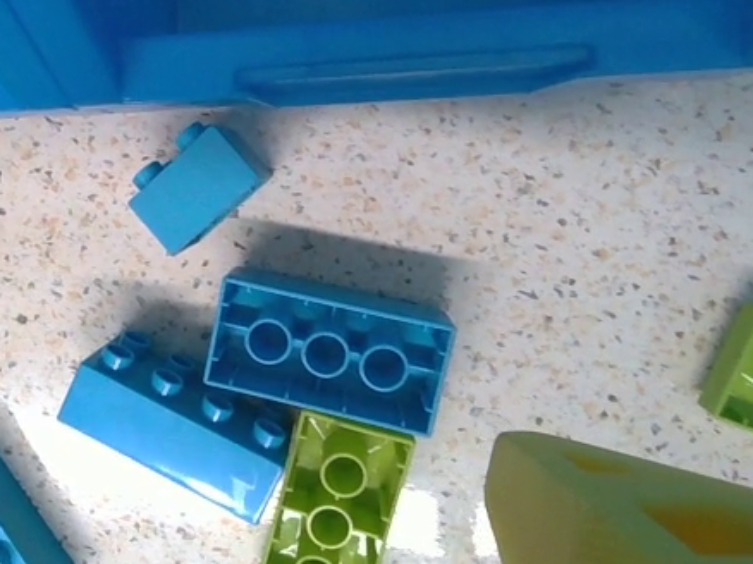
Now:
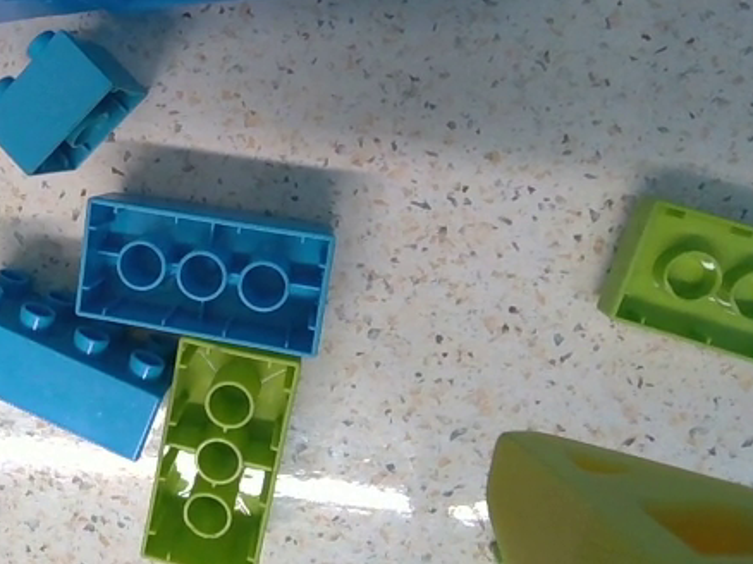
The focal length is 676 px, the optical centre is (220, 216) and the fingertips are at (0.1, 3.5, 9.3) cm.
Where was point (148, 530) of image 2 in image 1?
out of view
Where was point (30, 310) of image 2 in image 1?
[160, 376]
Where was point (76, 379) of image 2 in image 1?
[202, 444]
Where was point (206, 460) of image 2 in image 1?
[318, 525]
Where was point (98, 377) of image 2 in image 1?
[224, 444]
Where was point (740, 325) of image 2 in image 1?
out of view
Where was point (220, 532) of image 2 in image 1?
out of view
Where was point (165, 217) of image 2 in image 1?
[296, 299]
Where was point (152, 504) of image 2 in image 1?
[263, 563]
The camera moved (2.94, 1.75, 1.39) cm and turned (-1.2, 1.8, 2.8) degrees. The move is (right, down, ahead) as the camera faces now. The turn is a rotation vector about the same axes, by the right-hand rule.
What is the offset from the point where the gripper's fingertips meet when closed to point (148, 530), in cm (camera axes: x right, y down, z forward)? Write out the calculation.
Match in image 1: out of view, so can't triangulate
Depth by eye ≈ 18.1 cm
Right of the camera = (x - centre x) × depth / focal length = (148 - 220) × 18.1 / 676 = -1.9 cm
Down from the camera = (y - centre y) × depth / focal length = (530 - 216) × 18.1 / 676 = 8.4 cm
Offset = (right, down, depth) - fingertips = (-1.9, 8.4, 18.1) - (0.1, 3.5, 9.3) = (-2.0, 4.9, 8.8) cm
Between the fingers? no
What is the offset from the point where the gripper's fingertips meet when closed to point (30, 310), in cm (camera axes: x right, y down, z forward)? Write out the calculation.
Match in image 1: (160, 376)
Lens distortion: small
Without the rotation = (160, 376) rotated by (1.2, -1.8, -2.8) degrees = (146, 365)
Parallax in x = 146 - 30 = 116 px
Pixels from centre = 146 - 220 = -74 px
Depth = (focal length × move right - pixels from centre × move ahead) / parallax = (676 × 2.94 - (-74) × 1.39) / 116 = (1987.44 - (-102.86)) / 116 = 2090.3 / 116 = 18.0 cm
Right of the camera = (x - centre x) × depth / focal length = (30 - 220) × 18.0 / 676 = -5.1 cm
Down from the camera = (y - centre y) × depth / focal length = (310 - 216) × 18.0 / 676 = 2.5 cm
Offset = (right, down, depth) - fingertips = (-5.1, 2.5, 18.0) - (0.1, 3.5, 9.3) = (-5.2, -1.0, 8.7) cm
Between the fingers? no
